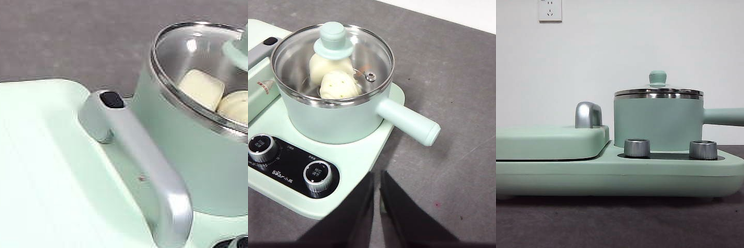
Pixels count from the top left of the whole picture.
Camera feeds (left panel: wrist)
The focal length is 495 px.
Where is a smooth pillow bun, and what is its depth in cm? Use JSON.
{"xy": [199, 86], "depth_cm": 43.3}
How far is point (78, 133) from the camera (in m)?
0.400
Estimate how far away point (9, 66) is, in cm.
60.6
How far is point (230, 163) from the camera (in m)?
0.376
